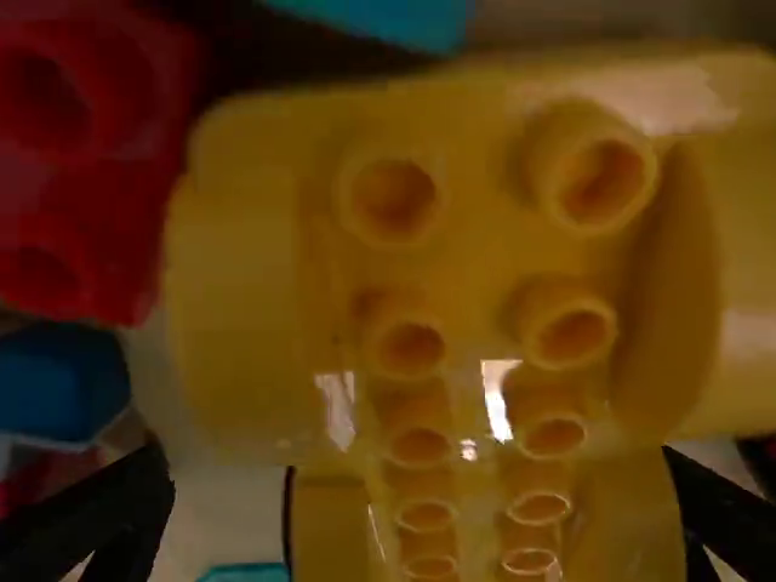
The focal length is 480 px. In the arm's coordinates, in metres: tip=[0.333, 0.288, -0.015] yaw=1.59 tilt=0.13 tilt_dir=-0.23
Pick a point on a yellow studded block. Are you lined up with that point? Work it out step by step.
Yellow studded block: pixel (485, 261)
Spot straight below the gripper: (400, 467)
Error right in the image ≈ 0.009 m
Error up in the image ≈ 0.058 m
Image right, in the arm's axes = (cos(yaw), sin(yaw)) = (cos(1.59), sin(1.59)) = (-0.019, 1.000)
Image up, in the arm's axes = (-sin(yaw), cos(yaw)) = (-1.000, -0.019)
Move = error right × image right + error up × image up = 0.009 × (-0.019, 1.000) + 0.058 × (-1.000, -0.019) = (-0.058, 0.008) m
New position = tip + move = (0.333, 0.288) + (-0.058, 0.008) = (0.275, 0.296) m
Length of the move = √((-0.058)² + 0.008²) = 0.059 m
Lined up (within 0.02 m)? 0.059 ≥ 0.02, so no
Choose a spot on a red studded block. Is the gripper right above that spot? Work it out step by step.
Red studded block: pixel (91, 146)
Spot straight below the gripper: (400, 467)
Error right in the image ≈ -0.027 m
Error up in the image ≈ 0.070 m
Image right, in the arm's axes = (cos(yaw), sin(yaw)) = (cos(1.59), sin(1.59)) = (-0.019, 1.000)
Image up, in the arm's axes = (-sin(yaw), cos(yaw)) = (-1.000, -0.019)
Move = error right × image right + error up × image up = -0.027 × (-0.019, 1.000) + 0.070 × (-1.000, -0.019) = (-0.069, -0.028) m
New position = tip + move = (0.333, 0.288) + (-0.069, -0.028) = (0.264, 0.260) m
Length of the move = √((-0.069)² + (-0.028)²) = 0.074 m
Lined up (within 0.02 m)? 0.074 ≥ 0.02, so no
